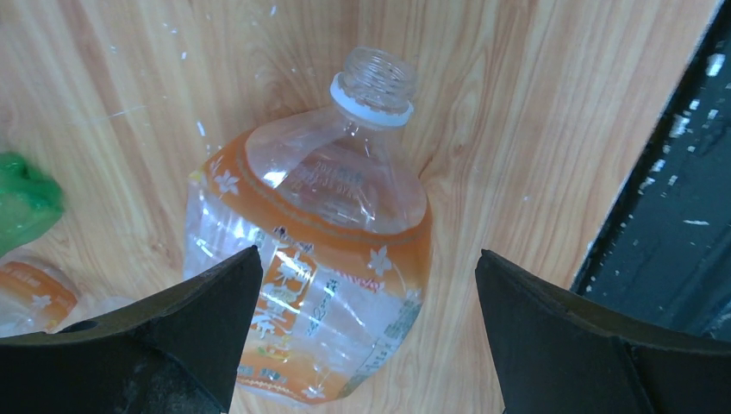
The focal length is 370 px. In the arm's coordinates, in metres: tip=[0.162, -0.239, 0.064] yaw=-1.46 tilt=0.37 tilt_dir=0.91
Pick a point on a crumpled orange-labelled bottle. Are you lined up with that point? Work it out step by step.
Crumpled orange-labelled bottle: pixel (320, 250)
Spot straight below the gripper: (368, 254)
Error right in the image ≈ -0.017 m
Error up in the image ≈ 0.004 m
Image right, in the arm's axes = (cos(yaw), sin(yaw)) = (cos(-1.46), sin(-1.46)) = (0.111, -0.994)
Image up, in the arm's axes = (-sin(yaw), cos(yaw)) = (0.994, 0.111)
Move = error right · image right + error up · image up = -0.017 · (0.111, -0.994) + 0.004 · (0.994, 0.111) = (0.002, 0.017) m
Goal = tip + move = (0.162, -0.239) + (0.002, 0.017) = (0.164, -0.222) m
Length of the move = √(0.002² + 0.017²) = 0.017 m
Lined up (within 0.02 m)? 0.017 < 0.02, so yes
